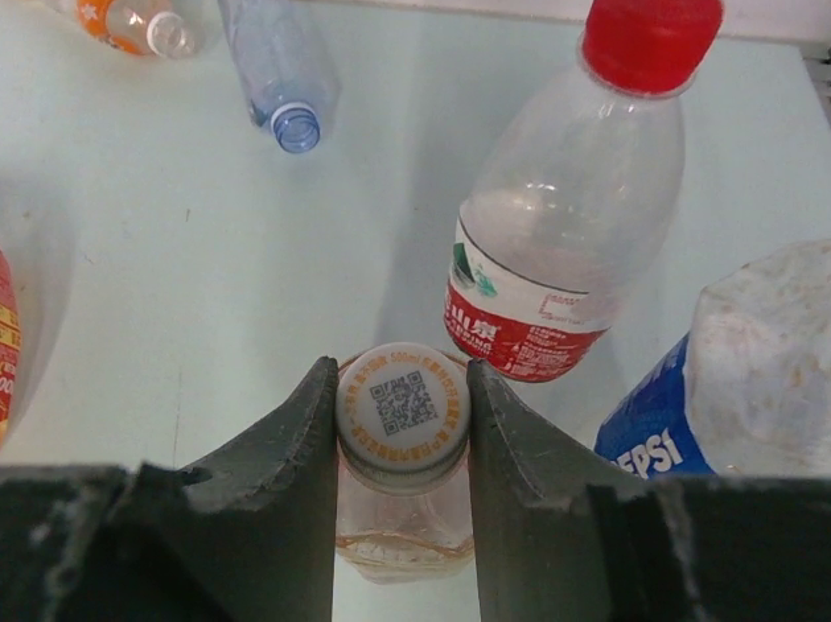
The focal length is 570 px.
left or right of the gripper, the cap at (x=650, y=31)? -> Right.
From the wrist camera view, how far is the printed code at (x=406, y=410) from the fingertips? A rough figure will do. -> About 3 cm.
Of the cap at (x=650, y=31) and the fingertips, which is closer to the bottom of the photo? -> The fingertips.
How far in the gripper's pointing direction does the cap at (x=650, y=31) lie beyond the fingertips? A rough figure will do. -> About 6 cm.
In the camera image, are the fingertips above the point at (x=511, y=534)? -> Yes.
